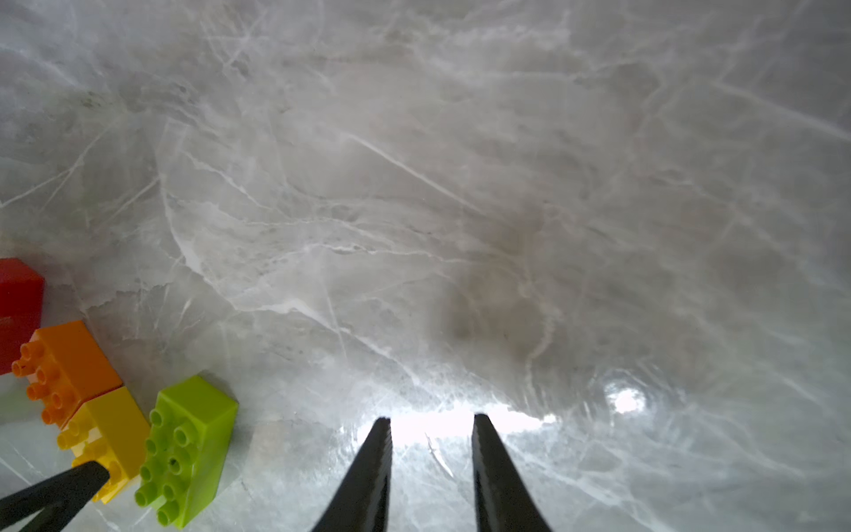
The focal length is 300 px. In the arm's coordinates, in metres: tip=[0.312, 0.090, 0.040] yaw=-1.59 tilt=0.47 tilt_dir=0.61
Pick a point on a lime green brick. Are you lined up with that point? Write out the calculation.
Lime green brick: pixel (193, 414)
Going straight down, the gripper lands at: (447, 386)
Error right in the image ~ -0.120 m
Error up in the image ~ -0.021 m
Image right, in the arm's axes = (cos(yaw), sin(yaw)) = (cos(-1.59), sin(-1.59)) = (-0.019, -1.000)
Image up, in the arm's axes = (-sin(yaw), cos(yaw)) = (1.000, -0.019)
Move = error right * image right + error up * image up = -0.120 * (-0.019, -1.000) + (-0.021) * (1.000, -0.019) = (-0.019, 0.120) m
Goal = tip + move = (0.312, 0.090) + (-0.019, 0.120) = (0.293, 0.210) m
Length of the move = sqrt((-0.019)**2 + 0.120**2) = 0.121 m
Lined up (within 0.02 m)? 0.121 >= 0.02, so no
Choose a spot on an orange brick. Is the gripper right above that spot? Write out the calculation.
Orange brick: pixel (72, 381)
Going straight down, the gripper lands at: (447, 386)
Error right in the image ~ -0.210 m
Error up in the image ~ -0.018 m
Image right, in the arm's axes = (cos(yaw), sin(yaw)) = (cos(-1.59), sin(-1.59)) = (-0.019, -1.000)
Image up, in the arm's axes = (-sin(yaw), cos(yaw)) = (1.000, -0.019)
Move = error right * image right + error up * image up = -0.210 * (-0.019, -1.000) + (-0.018) * (1.000, -0.019) = (-0.014, 0.210) m
Goal = tip + move = (0.312, 0.090) + (-0.014, 0.210) = (0.298, 0.300) m
Length of the move = sqrt((-0.014)**2 + 0.210**2) = 0.210 m
Lined up (within 0.02 m)? 0.210 >= 0.02, so no
